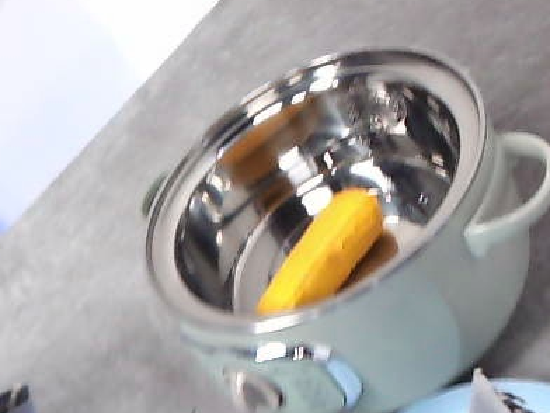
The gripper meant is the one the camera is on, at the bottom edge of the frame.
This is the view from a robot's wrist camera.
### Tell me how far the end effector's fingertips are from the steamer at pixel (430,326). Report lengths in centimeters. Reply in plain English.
From the fingertips, the distance to the steamer comes to 24.8 centimeters.

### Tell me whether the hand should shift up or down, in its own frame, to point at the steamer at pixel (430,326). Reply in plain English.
In the gripper's own frame, the vertical direction toward the steamer at pixel (430,326) is down.

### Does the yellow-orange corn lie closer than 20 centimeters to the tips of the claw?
No

